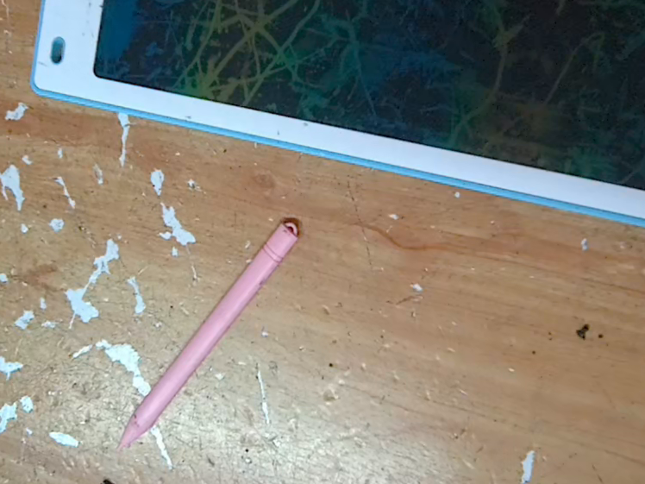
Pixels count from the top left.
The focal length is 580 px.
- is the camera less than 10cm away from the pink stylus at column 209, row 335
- No
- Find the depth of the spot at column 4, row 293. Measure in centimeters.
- 25.7cm
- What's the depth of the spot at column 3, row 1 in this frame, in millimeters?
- 245mm
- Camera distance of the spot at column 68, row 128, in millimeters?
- 245mm
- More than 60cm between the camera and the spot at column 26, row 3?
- No
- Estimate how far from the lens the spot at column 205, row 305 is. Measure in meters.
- 0.241m
